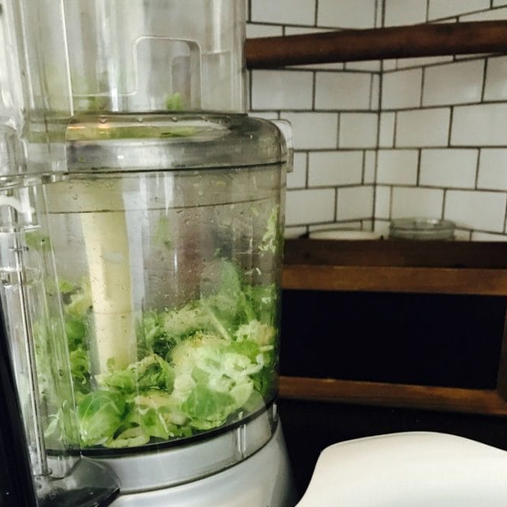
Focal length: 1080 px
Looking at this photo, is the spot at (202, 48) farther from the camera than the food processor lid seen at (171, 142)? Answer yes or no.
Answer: Yes.
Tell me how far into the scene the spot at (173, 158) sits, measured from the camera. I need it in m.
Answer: 0.805 m.
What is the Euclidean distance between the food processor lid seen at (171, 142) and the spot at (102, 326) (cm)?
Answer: Just about 15.3 cm.
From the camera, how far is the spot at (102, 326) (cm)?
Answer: I'd estimate 84.8 cm.
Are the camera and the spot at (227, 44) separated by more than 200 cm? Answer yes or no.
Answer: No.
